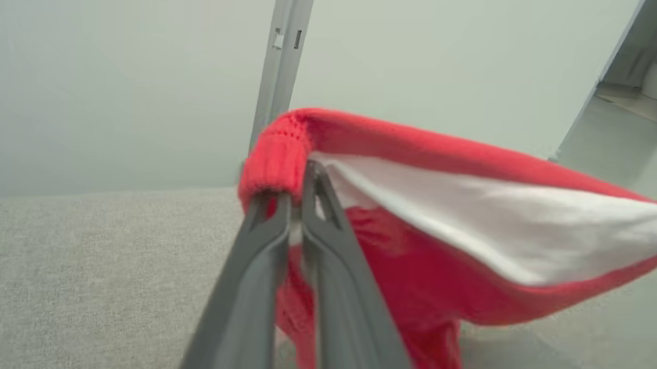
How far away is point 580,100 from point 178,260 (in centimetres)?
118.8

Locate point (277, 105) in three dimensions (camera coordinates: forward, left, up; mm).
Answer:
(693, 96, 148)

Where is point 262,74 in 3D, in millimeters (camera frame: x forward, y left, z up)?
(643, 115, 193)

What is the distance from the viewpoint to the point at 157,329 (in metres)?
0.245

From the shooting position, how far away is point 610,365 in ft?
1.148

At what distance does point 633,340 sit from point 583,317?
1.93 inches

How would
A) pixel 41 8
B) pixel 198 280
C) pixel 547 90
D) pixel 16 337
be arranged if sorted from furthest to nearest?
pixel 547 90
pixel 41 8
pixel 198 280
pixel 16 337

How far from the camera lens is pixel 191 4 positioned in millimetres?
524

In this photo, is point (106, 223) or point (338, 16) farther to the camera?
point (338, 16)

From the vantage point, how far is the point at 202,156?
679 millimetres

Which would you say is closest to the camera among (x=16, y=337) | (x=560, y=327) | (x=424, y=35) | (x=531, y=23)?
(x=16, y=337)

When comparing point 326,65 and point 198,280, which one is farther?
point 326,65

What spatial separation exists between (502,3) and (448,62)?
0.160 m

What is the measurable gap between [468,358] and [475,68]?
0.719 m

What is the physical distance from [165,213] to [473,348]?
286mm

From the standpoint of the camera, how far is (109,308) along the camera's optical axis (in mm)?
246

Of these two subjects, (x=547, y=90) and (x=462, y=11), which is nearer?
(x=462, y=11)

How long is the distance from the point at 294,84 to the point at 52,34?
39.1 cm

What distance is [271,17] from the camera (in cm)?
59.4

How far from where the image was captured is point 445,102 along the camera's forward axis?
88.5 cm

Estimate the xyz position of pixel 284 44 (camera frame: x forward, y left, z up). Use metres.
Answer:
(0.637, 0.076, 0.244)

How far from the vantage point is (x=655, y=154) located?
2.583 meters

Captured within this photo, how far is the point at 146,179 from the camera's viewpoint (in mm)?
650
